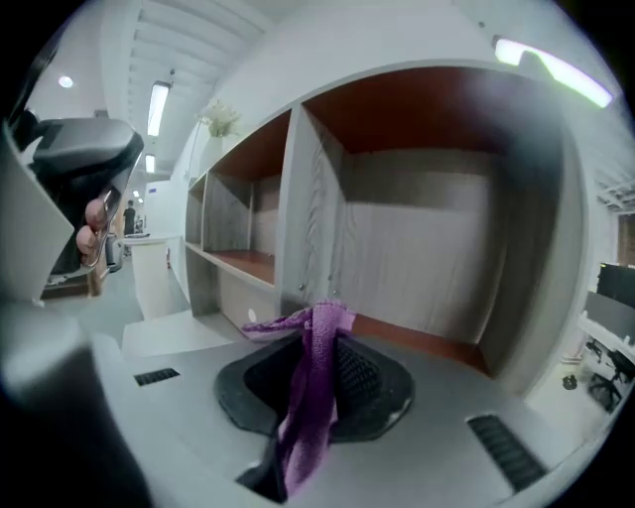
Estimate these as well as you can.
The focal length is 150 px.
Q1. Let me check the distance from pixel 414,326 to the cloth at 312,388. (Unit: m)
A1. Roughly 0.191m

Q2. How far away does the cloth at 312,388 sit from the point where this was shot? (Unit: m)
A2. Roughly 0.085m

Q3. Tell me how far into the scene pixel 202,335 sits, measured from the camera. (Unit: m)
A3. Roughly 0.439m

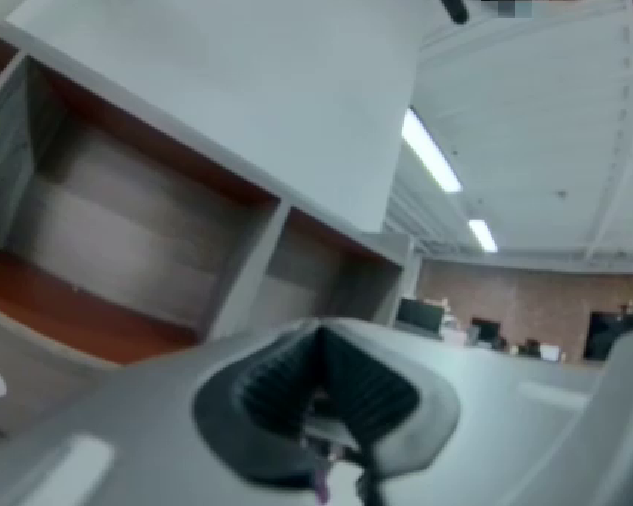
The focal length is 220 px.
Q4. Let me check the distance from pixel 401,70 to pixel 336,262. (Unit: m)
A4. Roughly 0.667m

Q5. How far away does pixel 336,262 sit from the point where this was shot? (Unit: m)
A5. Roughly 0.455m

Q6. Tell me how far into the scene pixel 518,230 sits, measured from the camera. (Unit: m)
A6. Roughly 2.950m

